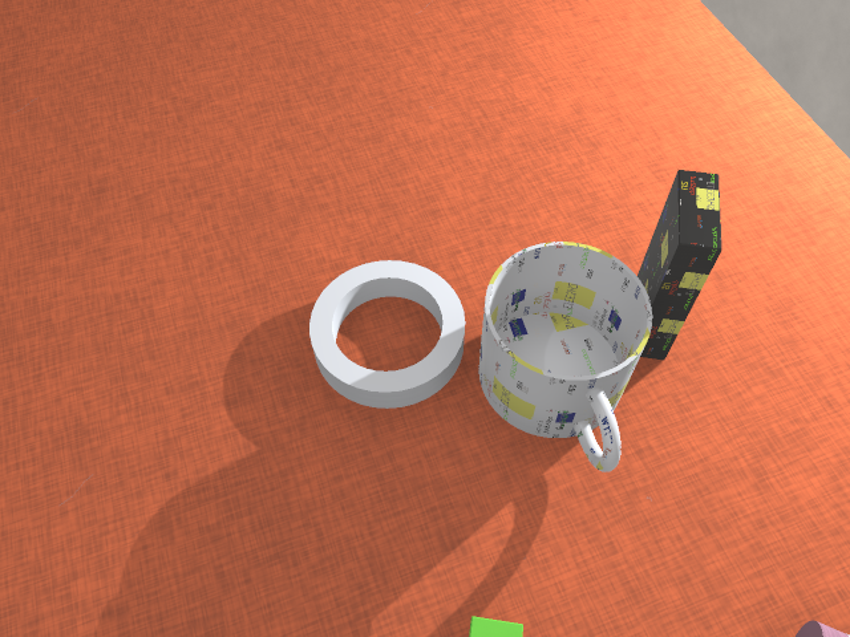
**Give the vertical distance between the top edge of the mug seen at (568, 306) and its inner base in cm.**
8 cm

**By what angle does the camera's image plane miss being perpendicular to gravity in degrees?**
33°

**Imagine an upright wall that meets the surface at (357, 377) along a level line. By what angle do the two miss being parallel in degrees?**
90°

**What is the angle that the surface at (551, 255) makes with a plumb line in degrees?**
0°

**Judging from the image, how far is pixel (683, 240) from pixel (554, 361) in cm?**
14 cm

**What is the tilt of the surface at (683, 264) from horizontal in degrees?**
90°

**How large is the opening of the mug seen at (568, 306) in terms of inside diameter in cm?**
9 cm

